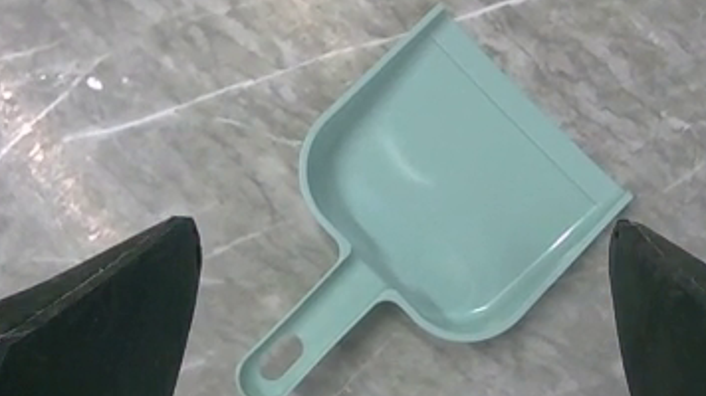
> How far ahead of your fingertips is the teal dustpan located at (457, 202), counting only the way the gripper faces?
157 mm.
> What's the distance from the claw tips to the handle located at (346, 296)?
235 mm.
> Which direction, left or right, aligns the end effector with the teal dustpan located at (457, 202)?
Right.
